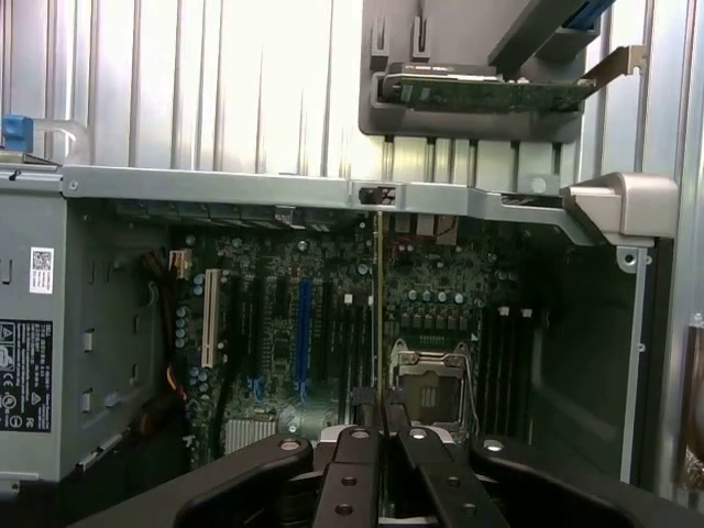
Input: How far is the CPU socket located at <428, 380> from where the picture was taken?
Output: 15.3 inches.
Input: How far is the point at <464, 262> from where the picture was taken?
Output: 15.3 inches.
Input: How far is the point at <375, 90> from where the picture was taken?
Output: 14.2 inches.
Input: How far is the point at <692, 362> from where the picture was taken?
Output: 16.4 inches.
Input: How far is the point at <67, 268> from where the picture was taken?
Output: 9.6 inches.
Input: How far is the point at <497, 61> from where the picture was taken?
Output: 15.1 inches.
